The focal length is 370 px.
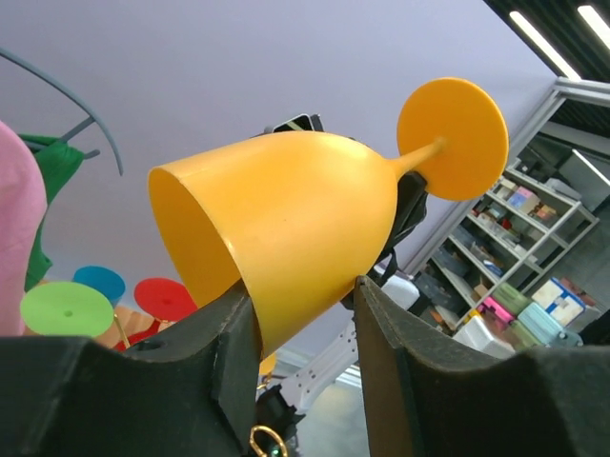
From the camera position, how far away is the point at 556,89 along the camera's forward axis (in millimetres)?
783

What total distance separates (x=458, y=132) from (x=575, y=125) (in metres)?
5.05

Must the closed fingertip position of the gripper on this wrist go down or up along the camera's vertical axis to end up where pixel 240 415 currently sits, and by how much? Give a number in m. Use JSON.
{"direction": "down", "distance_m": 0.028}

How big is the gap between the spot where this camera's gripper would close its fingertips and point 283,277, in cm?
3.0

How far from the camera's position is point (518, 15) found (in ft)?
10.03

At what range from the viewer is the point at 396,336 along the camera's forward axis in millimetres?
83

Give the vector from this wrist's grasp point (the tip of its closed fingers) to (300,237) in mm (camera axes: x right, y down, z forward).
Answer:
(-3, -17, -24)

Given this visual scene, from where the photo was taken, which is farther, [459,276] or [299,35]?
[459,276]

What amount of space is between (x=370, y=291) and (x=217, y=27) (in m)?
0.68

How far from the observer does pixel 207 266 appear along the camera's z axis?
179 millimetres

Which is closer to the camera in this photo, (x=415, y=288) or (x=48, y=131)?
(x=415, y=288)

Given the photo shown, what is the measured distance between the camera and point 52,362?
3.3cm

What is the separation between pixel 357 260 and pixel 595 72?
12.938 ft

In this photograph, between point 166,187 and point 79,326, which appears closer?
point 166,187

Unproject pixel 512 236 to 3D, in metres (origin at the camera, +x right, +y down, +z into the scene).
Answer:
(2.259, 0.053, 4.147)

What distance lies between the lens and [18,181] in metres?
0.33

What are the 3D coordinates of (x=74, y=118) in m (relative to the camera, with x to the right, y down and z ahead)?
(-0.439, -0.211, 0.684)

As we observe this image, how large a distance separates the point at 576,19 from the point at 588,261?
2.35 m

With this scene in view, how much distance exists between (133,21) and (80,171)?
1.001ft

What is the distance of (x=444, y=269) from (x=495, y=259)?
1.865ft

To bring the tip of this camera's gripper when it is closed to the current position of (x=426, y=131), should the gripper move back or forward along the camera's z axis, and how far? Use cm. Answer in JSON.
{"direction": "forward", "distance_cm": 7.8}

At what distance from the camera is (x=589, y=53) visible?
291.2 centimetres

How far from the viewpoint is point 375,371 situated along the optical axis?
0.09 meters

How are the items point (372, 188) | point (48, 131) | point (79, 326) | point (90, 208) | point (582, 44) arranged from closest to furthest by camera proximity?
point (372, 188) → point (79, 326) → point (48, 131) → point (90, 208) → point (582, 44)

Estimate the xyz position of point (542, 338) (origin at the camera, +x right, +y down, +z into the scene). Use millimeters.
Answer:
(2111, 971, 3351)

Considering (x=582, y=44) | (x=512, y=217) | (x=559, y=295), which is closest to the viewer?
(x=582, y=44)

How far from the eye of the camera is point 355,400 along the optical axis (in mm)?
1043
